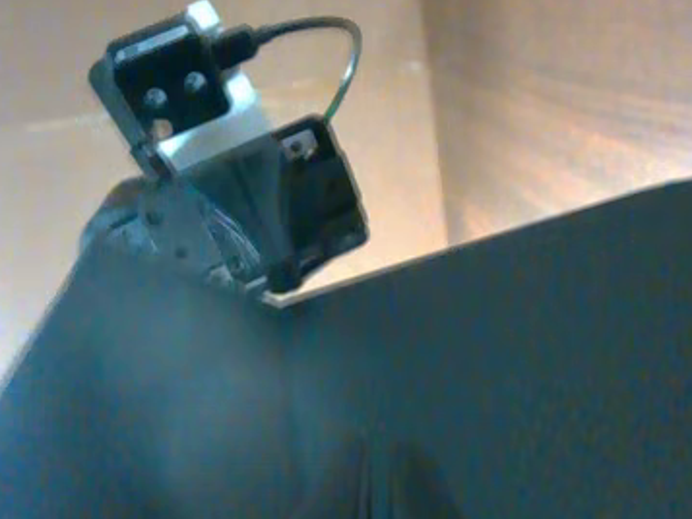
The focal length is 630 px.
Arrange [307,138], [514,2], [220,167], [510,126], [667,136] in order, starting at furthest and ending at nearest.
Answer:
[510,126] → [514,2] → [667,136] → [307,138] → [220,167]

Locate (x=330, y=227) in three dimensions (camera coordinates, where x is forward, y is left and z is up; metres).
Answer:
(0.321, 0.007, 0.016)

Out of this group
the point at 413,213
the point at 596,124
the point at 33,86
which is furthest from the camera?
the point at 413,213

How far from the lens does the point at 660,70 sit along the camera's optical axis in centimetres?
38.7

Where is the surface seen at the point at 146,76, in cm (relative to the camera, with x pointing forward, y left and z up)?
(27.1, 8.5, 7.9)

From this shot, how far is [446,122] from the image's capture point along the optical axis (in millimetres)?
902

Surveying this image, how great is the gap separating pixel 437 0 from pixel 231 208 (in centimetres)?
65.8

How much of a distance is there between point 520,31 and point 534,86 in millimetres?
54

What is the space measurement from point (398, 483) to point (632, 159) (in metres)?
0.430

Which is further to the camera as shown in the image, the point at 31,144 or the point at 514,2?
the point at 31,144

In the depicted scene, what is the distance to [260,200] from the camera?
0.876ft

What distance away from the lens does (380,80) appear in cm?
91.9

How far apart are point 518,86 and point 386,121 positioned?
34.6 centimetres

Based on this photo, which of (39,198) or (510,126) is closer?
(510,126)

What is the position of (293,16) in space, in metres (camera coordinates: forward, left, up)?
(0.864, 0.072, 0.338)

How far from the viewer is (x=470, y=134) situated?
81.0 centimetres

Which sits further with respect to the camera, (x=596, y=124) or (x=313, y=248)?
(x=596, y=124)

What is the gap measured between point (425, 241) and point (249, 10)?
439 mm

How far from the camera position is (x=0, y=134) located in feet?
2.789

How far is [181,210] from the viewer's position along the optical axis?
0.959ft

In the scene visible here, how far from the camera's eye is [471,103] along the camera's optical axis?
0.773 metres

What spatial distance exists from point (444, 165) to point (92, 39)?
52.6cm

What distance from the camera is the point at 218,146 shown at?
29.6 cm
